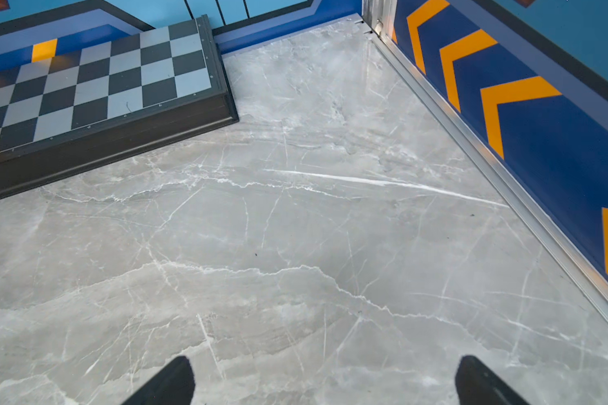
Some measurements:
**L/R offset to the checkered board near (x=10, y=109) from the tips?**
13.5 in left

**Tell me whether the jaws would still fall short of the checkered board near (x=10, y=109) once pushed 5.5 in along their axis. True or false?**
True

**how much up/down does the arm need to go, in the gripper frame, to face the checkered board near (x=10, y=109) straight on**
2.0 in up

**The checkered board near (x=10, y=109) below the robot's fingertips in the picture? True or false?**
False

